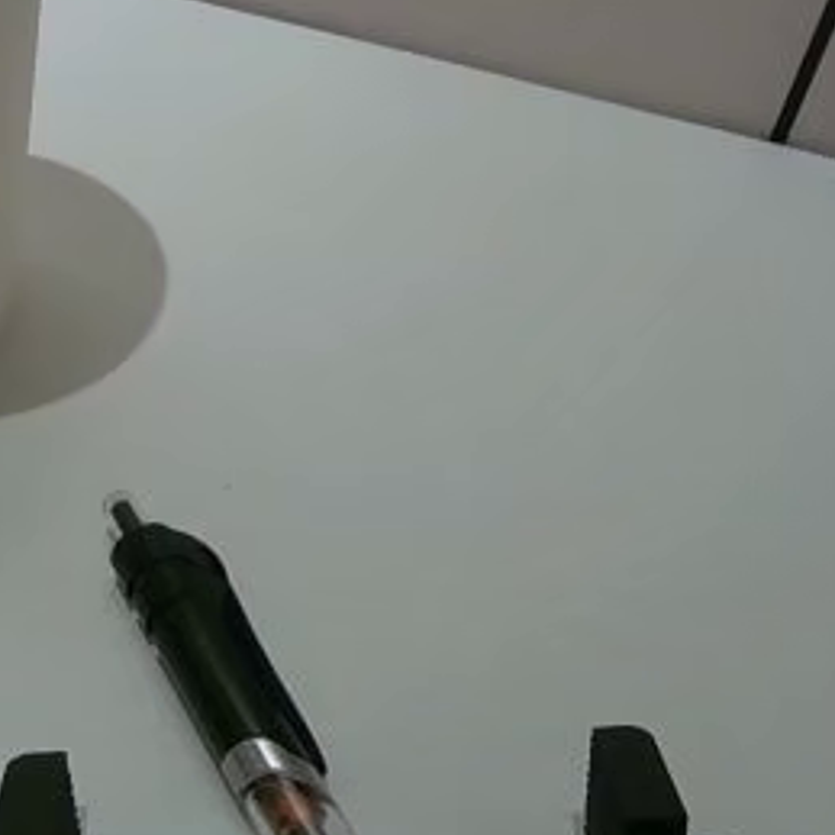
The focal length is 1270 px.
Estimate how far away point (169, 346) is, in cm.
26.5
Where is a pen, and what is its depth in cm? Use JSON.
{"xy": [172, 581], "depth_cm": 20.7}
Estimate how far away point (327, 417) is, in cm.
25.5
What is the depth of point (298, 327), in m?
0.272
